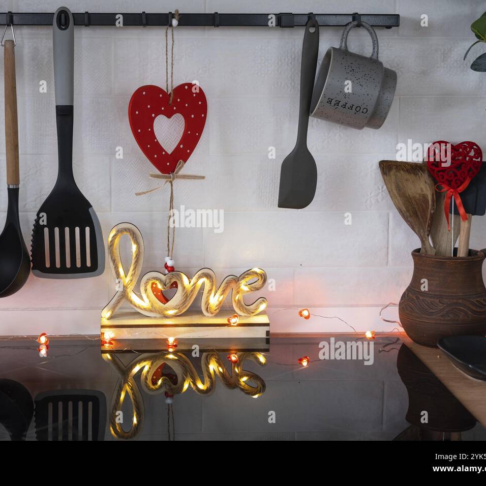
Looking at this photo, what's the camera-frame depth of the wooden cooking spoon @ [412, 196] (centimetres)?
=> 122.9 cm
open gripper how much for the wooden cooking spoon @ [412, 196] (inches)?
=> 2.1 in
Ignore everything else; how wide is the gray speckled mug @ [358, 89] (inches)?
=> 3.7 in
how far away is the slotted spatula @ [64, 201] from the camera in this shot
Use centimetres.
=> 122.3 cm
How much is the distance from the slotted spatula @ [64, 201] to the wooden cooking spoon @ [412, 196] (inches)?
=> 16.7 in
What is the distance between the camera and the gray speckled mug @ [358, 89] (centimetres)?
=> 119.0 cm
